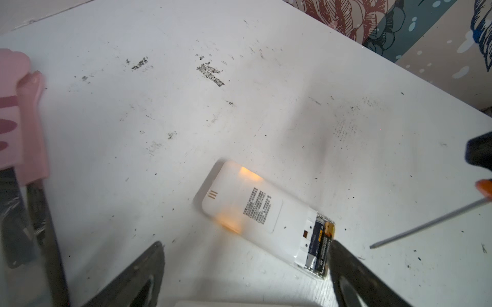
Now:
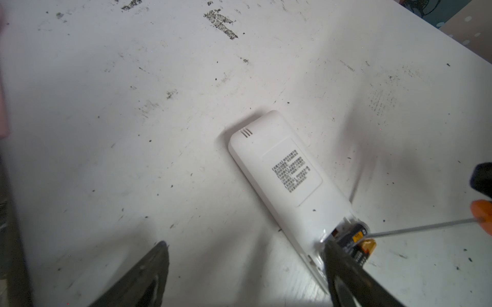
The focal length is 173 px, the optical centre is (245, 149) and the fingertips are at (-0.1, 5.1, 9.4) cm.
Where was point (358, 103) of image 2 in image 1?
[324, 131]
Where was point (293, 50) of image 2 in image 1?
[270, 91]
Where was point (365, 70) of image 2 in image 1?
[330, 103]
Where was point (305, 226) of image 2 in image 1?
[282, 246]
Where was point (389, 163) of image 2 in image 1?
[350, 181]
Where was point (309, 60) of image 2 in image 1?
[283, 99]
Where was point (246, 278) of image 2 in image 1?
[232, 280]
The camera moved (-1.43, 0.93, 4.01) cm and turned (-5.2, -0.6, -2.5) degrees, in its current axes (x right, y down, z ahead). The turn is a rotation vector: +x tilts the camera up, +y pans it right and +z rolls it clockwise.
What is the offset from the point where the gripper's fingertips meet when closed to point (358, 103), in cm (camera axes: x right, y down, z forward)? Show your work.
In image 1: (324, 131)
Lens distortion: small
Corrected for the turn = (324, 131) rotated by (5.2, 0.6, 2.5) degrees = (328, 118)
Parallax in x = 328 − 358 = -30 px
Pixels from centre = 328 − 245 = 83 px
Depth = (focal length × move right − pixels from centre × move ahead) ÷ parallax = (173 × (-1.43) − 83 × 4.01) ÷ (-30) = (-247.39 − 332.83) ÷ (-30) = -580.22 ÷ (-30) = 19.3 cm
Right of the camera ≈ 12.7 cm
Down from the camera ≈ -4.9 cm
From the fingertips = (right, down, depth) − fingertips = (12.7, -4.9, 19.3) − (-0.1, 5.1, 9.4) = (12.8, -10.0, 9.9) cm
Between the fingers? no
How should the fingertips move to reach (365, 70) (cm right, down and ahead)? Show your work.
In image 1: (330, 103)
Lens distortion: small
Corrected for the turn = (330, 103) rotated by (5.2, 0.6, 2.5) degrees = (337, 89)
Parallax in x = 337 − 365 = -28 px
Pixels from centre = 337 − 245 = 92 px
Depth = (focal length × move right − pixels from centre × move ahead) ÷ parallax = (173 × (-1.43) − 92 × 4.01) ÷ (-28) = (-247.39 − 368.92) ÷ (-28) = -616.31 ÷ (-28) = 22.0 cm
Right of the camera ≈ 15.3 cm
Down from the camera ≈ -9.5 cm
From the fingertips = (right, down, depth) − fingertips = (15.3, -9.5, 22.0) − (-0.1, 5.1, 9.4) = (15.4, -14.6, 12.6) cm
Between the fingers? no
